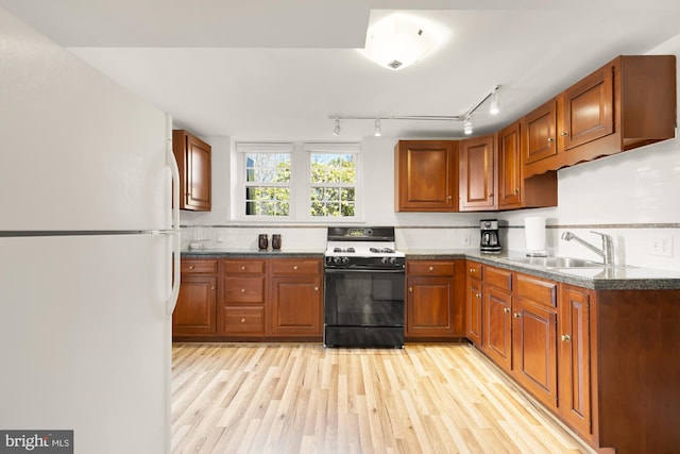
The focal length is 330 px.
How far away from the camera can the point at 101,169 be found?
2.78ft

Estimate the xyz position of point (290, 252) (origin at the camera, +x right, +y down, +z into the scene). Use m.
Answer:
(-0.50, 0.26, 3.36)

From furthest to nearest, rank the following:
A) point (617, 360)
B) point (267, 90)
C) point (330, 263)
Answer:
point (330, 263) > point (267, 90) > point (617, 360)

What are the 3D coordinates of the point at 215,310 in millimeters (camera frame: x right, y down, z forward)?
(-1253, 842, 3352)

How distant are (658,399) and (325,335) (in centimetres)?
234

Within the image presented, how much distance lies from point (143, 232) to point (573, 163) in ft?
8.39

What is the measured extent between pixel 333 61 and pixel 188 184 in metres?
2.01

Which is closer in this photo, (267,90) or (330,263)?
(267,90)

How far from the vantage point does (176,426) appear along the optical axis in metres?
1.91

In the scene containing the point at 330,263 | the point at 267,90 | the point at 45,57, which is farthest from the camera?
the point at 330,263

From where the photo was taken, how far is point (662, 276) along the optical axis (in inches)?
65.1

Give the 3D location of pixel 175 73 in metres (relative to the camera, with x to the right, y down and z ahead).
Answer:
(-1.13, -1.05, 2.29)

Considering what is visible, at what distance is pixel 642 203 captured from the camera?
204cm

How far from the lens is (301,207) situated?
403cm

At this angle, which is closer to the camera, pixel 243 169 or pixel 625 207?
pixel 625 207

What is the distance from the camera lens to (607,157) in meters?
2.31

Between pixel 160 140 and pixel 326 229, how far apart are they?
9.36ft

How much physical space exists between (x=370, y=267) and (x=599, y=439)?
2.01 metres

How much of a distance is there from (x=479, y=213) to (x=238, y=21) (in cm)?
331

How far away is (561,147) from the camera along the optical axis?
234 centimetres

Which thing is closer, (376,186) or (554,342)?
(554,342)

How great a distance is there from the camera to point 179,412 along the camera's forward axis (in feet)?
6.81

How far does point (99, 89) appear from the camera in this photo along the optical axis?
84 cm
